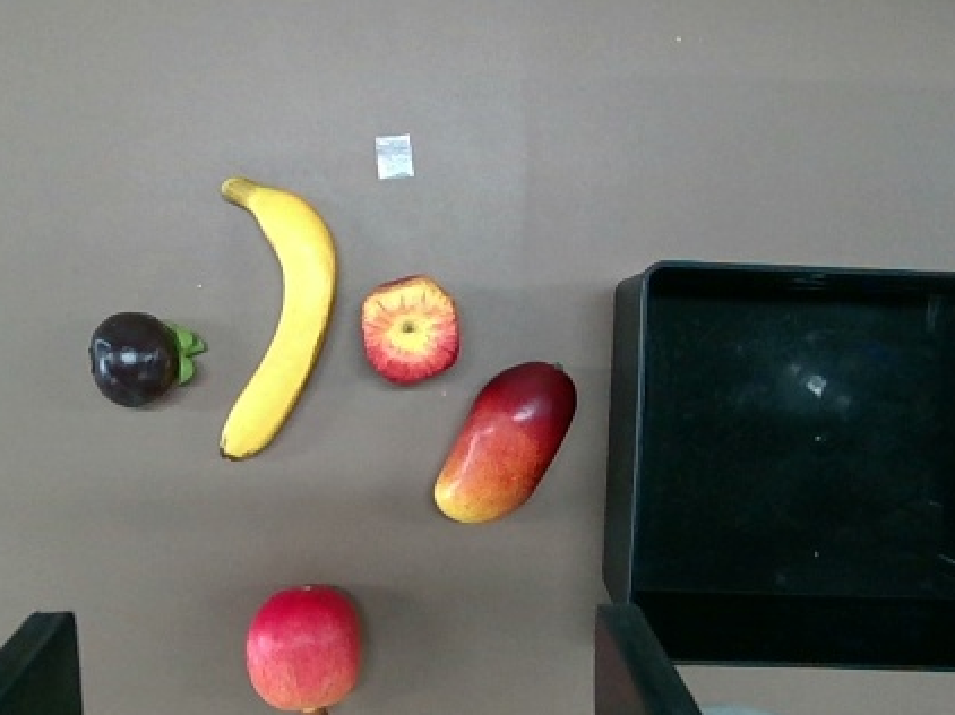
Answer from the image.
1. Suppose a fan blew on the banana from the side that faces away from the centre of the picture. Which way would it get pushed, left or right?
Right.
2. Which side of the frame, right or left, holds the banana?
Left.
